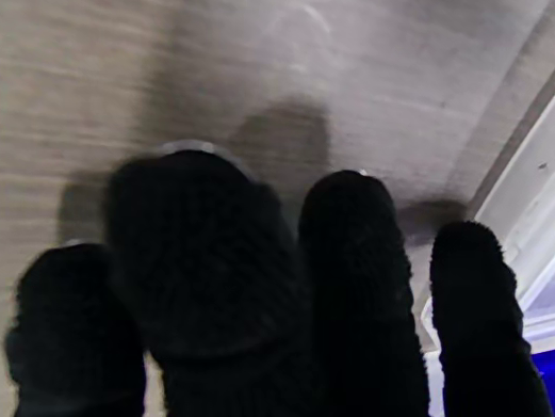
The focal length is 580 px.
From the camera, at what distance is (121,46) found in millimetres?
81

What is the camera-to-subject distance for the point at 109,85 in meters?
0.085

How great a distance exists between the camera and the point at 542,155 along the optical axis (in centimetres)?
12.7

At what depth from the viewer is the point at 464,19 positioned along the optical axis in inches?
3.70

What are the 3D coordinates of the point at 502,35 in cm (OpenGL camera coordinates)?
(3.9, 3.0, -9.9)

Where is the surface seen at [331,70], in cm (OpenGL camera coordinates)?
(0.9, 2.2, -9.4)

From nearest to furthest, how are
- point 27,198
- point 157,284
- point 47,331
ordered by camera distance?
point 157,284 < point 47,331 < point 27,198

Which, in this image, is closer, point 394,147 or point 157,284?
point 157,284

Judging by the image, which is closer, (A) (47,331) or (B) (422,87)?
(A) (47,331)

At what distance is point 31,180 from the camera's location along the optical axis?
9.4cm

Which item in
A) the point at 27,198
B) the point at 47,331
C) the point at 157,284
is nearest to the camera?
the point at 157,284

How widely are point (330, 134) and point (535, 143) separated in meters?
0.052

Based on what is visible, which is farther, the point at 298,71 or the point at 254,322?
the point at 298,71

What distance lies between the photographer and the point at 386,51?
0.310 feet

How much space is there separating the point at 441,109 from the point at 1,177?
7.4 centimetres

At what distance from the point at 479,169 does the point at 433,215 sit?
0.015 meters

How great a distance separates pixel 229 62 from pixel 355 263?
0.113 feet

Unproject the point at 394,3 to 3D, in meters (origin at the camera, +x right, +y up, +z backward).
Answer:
(0.018, 0.030, -0.088)

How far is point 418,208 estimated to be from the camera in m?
0.121

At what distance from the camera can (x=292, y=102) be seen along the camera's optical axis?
9.7cm

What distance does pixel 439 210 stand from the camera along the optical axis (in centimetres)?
12.9

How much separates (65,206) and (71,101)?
0.069 ft
